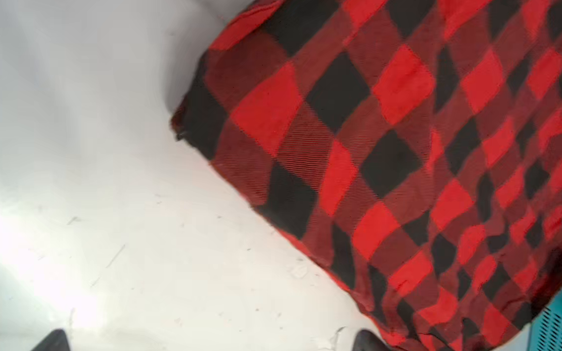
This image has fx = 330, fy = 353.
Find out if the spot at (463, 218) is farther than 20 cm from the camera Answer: yes
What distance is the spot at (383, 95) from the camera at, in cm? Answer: The camera is 22.2 cm from the spot at (383, 95).
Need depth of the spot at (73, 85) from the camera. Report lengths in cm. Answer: Approximately 12.8 cm.
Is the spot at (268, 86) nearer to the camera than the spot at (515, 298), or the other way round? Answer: It looks like the spot at (268, 86) is nearer.
